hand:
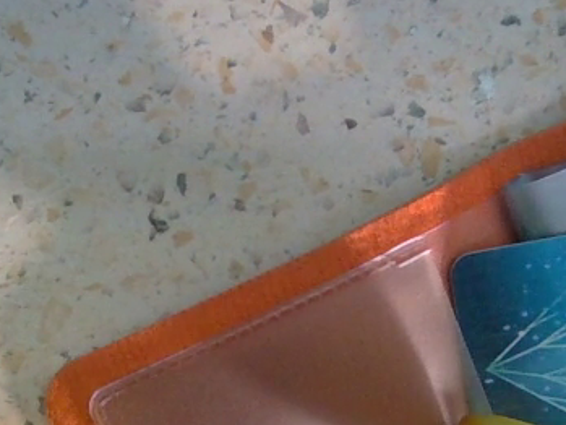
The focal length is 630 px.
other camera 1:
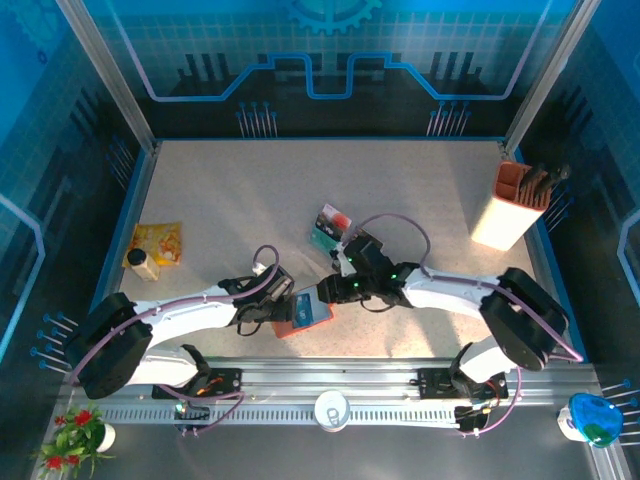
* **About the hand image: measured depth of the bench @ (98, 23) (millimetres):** 84
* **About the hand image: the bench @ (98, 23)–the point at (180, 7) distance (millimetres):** 12
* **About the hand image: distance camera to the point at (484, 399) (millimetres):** 96
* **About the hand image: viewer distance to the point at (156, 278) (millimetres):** 89
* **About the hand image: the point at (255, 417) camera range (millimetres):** 94
